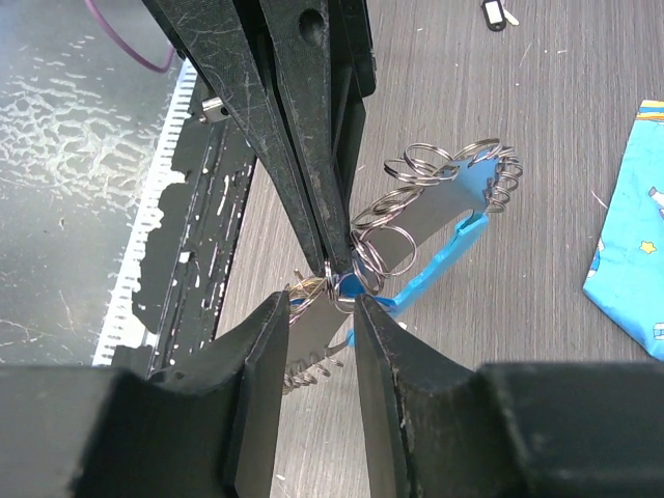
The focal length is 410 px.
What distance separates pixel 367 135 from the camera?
47.2 cm

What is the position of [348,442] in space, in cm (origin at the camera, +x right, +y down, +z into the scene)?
(2.1, 18.0, 38.6)

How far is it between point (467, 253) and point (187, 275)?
0.995 ft

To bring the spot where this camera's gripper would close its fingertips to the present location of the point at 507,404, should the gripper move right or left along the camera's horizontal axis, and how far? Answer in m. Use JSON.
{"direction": "right", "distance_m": 0.017}

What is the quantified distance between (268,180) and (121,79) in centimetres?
26.3

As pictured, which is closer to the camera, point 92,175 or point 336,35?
point 336,35

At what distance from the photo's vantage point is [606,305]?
37.7cm

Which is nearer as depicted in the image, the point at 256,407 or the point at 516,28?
the point at 256,407

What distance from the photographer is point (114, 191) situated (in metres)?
0.494

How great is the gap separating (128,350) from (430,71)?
0.470 meters

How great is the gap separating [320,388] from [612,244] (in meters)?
0.317

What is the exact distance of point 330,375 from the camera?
1.324 feet

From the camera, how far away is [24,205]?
0.506 meters

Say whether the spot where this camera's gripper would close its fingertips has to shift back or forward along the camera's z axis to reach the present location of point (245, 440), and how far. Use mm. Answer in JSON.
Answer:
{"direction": "back", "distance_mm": 79}

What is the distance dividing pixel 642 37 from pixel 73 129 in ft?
2.296

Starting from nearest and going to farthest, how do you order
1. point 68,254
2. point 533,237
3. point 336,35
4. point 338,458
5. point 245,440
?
point 245,440, point 336,35, point 338,458, point 533,237, point 68,254

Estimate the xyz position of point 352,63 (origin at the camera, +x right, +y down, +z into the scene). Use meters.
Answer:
(0.010, -0.074, 0.158)

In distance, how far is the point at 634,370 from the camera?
35mm

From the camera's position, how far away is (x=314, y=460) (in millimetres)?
385

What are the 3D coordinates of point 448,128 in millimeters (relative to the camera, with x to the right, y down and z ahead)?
(139, -143, 461)

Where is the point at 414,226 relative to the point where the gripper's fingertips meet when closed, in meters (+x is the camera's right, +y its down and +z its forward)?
(0.039, -0.029, 0.021)

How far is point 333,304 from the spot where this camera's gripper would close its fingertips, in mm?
19

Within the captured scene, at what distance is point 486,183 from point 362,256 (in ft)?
0.222

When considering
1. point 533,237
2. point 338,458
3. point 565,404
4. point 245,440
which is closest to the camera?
point 565,404

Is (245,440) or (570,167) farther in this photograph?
(570,167)

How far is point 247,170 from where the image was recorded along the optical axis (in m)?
0.481

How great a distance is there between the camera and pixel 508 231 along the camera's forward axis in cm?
42.0
